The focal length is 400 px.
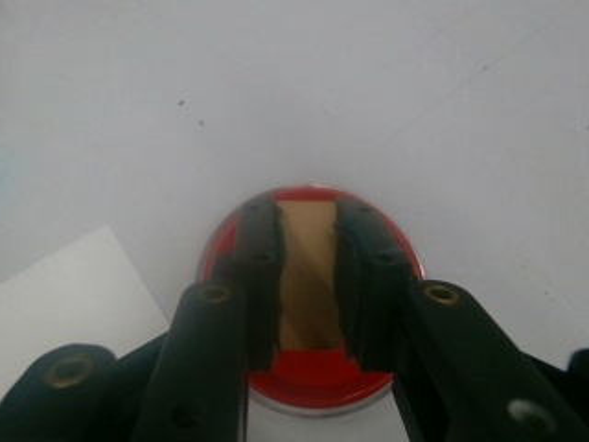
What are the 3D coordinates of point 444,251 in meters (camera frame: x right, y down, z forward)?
(0.059, 0.012, 0.163)

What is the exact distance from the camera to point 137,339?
0.139 meters

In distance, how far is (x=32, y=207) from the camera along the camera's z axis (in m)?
0.156

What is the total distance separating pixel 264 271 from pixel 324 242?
0.025 m

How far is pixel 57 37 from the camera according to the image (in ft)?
0.625

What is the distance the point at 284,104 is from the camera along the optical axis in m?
0.185

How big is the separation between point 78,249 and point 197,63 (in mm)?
103

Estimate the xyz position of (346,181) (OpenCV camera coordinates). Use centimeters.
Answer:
(2.2, -1.7, 17.1)

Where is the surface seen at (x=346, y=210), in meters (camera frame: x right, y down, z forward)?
(0.013, -0.002, 0.098)

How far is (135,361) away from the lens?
0.065 metres

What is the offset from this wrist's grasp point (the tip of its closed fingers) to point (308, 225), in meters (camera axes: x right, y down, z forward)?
(0.001, -0.005, -0.013)

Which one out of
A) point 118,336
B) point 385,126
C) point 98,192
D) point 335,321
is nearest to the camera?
point 335,321

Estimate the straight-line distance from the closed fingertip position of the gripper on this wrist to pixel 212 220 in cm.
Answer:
5.9

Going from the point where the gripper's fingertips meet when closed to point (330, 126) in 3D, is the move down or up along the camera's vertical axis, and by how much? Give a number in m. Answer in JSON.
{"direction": "up", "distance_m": 0.049}

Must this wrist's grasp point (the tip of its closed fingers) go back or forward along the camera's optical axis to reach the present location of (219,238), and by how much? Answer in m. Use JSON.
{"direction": "forward", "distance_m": 0.018}

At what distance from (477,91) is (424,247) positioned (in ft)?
0.289

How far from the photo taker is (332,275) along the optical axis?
0.322ft

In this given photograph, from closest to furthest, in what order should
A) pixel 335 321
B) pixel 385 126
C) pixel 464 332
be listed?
pixel 464 332 < pixel 335 321 < pixel 385 126

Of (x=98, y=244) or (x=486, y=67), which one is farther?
(x=486, y=67)

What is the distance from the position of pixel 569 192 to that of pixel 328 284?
13.9cm

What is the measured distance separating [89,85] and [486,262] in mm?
190

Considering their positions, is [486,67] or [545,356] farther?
[486,67]

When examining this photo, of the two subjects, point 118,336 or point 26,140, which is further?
point 26,140

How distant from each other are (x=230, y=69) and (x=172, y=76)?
0.092 ft

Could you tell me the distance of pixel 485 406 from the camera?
0.050 m

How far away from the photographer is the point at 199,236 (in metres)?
0.157

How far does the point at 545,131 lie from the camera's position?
7.47 inches
